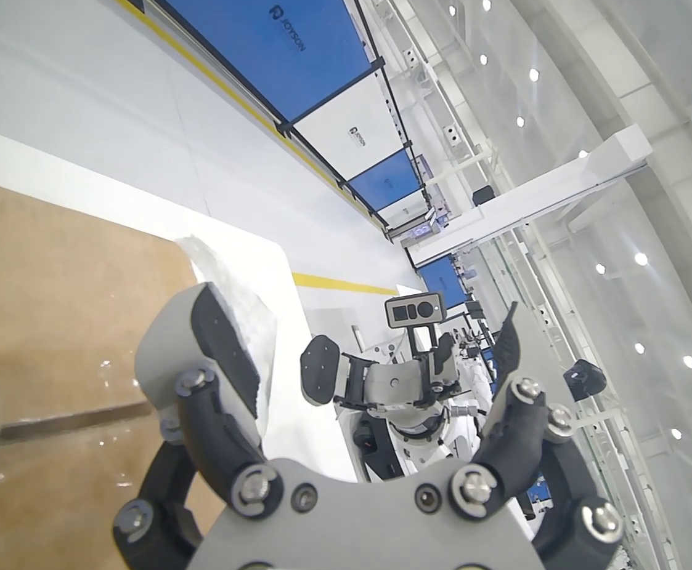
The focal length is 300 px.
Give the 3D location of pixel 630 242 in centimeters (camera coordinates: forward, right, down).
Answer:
(470.1, 504.6, -76.1)

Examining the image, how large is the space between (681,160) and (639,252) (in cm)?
162.3

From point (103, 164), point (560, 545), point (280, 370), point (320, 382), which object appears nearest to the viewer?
point (560, 545)

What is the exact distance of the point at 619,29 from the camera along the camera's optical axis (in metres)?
3.77

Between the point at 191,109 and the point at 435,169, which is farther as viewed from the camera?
the point at 435,169

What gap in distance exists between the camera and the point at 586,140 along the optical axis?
183.72 inches

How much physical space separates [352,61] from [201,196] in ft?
5.92

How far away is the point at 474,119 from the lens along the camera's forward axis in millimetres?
6104

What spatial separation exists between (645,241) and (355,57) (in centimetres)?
553.1

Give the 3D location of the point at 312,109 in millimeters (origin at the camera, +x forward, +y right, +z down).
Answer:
(2723, -308, -1612)

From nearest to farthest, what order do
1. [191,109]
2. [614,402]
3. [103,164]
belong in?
[103,164] → [191,109] → [614,402]

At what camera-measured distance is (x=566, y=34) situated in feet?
13.66

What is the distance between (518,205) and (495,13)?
379.4cm

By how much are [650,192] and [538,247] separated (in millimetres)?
2046

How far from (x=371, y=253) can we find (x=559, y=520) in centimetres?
401.9

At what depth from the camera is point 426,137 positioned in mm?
6090

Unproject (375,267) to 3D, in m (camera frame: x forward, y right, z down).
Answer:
(3.998, 0.408, -0.239)

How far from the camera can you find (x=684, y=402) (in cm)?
439.7

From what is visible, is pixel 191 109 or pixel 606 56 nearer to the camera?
pixel 191 109

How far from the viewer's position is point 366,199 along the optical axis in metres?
4.38

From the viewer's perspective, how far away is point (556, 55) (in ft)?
14.87

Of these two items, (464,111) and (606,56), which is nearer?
(606,56)

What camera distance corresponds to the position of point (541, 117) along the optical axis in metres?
5.24
